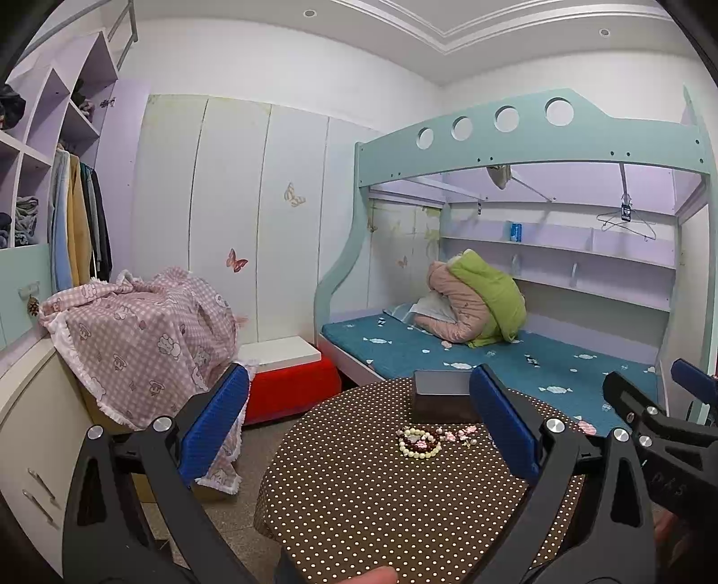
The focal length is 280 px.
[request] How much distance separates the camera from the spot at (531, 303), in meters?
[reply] 1.664
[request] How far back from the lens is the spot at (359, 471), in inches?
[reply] 13.5
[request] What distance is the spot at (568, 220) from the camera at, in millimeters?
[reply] 1389
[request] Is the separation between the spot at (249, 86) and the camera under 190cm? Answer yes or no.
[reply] Yes
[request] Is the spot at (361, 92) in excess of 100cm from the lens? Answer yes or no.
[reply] Yes
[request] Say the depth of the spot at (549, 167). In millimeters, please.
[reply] 1410
